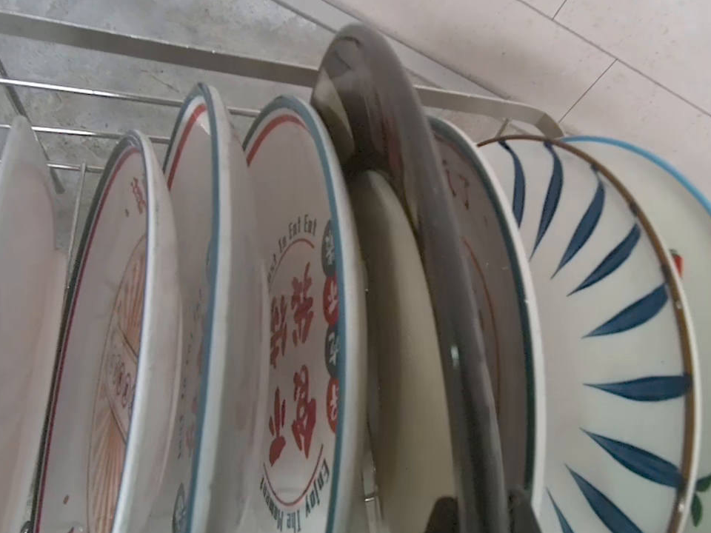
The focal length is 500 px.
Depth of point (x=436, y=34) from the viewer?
403mm or so.

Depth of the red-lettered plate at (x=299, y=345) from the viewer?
185mm or so.

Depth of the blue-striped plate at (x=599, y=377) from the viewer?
173mm or so.

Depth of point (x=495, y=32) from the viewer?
377mm or so.

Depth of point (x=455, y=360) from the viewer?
80mm or so.

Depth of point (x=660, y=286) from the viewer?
150mm or so.

